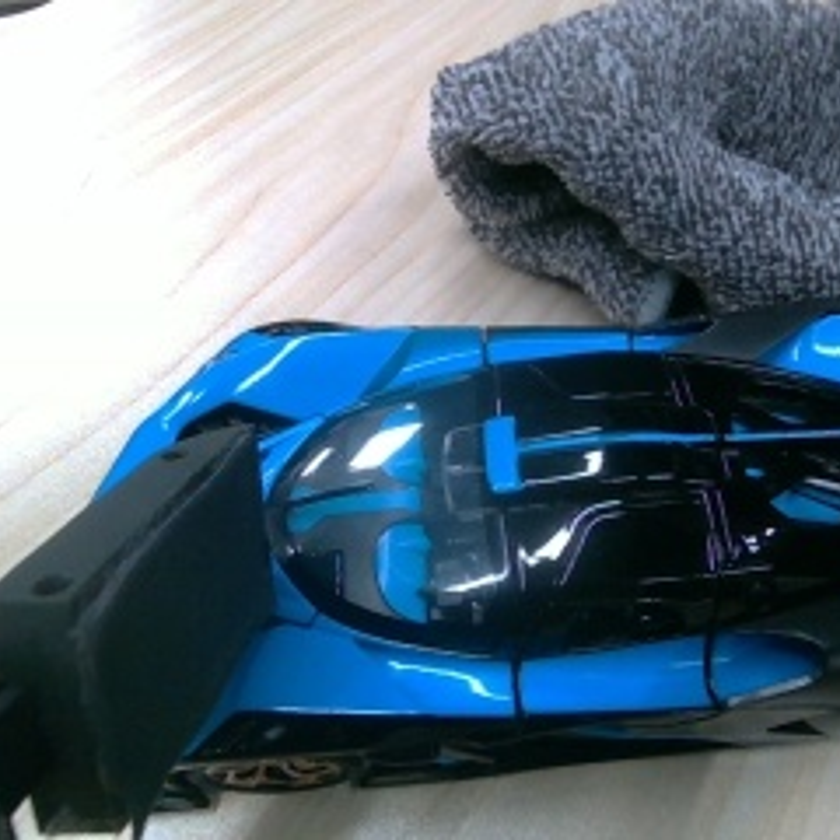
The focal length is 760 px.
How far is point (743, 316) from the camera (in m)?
0.13
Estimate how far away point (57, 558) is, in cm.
6.5
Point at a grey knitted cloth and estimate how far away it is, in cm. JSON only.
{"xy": [659, 141], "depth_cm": 13.2}
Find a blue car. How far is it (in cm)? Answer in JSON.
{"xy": [582, 509], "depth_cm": 9.7}
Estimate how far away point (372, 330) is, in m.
0.12
